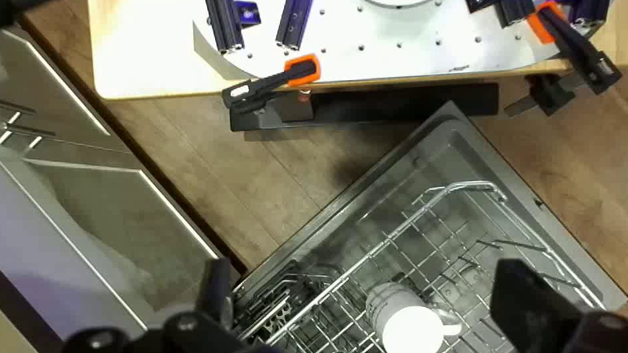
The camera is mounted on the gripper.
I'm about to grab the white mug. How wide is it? Approx. 82 mm.
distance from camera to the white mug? Approx. 646 mm.
